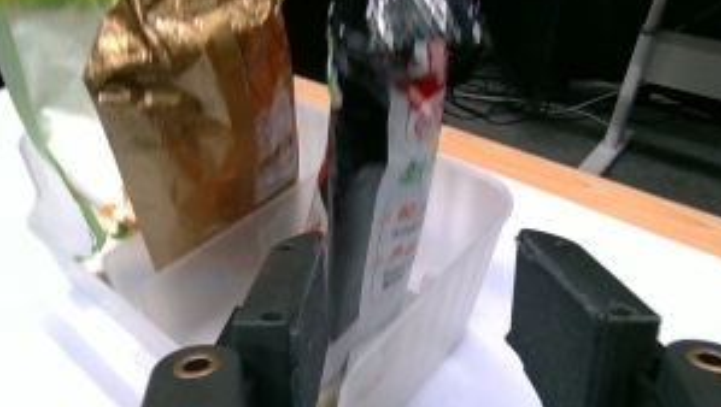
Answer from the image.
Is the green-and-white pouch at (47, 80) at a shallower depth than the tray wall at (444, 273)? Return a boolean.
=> False
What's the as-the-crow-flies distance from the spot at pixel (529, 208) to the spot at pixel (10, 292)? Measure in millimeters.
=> 338 mm
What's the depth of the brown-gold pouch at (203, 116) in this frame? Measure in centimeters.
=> 20.8 cm
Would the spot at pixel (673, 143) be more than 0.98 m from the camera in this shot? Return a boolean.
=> True
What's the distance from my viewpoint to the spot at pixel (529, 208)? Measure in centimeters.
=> 37.1 cm
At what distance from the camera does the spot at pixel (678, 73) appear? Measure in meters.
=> 1.463 m
